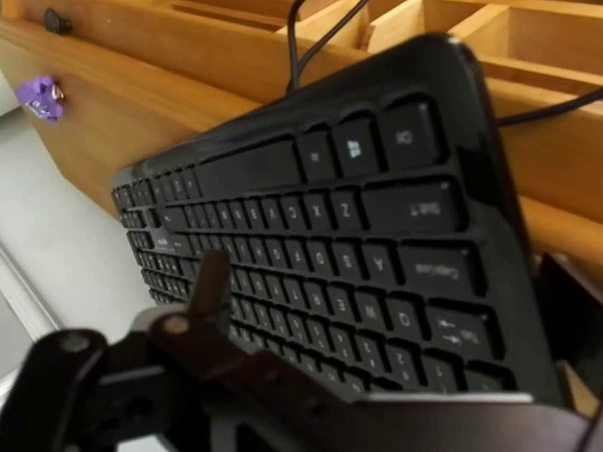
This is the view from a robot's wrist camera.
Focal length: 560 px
In camera coordinates, the point at (111, 154) has a depth of 49.3 centimeters.
In camera coordinates, the point at (31, 251) has a depth of 65.8 centimeters.
In camera coordinates, the point at (104, 316) has a depth of 55.5 centimeters.
In camera coordinates, the point at (112, 160) has a depth of 50.4 centimeters.
In camera coordinates, the point at (74, 229) has a depth of 67.4 centimeters.
In camera coordinates, the point at (66, 12) has a depth of 51.3 centimeters.
The depth of the point at (58, 360) is 10.1 centimeters.
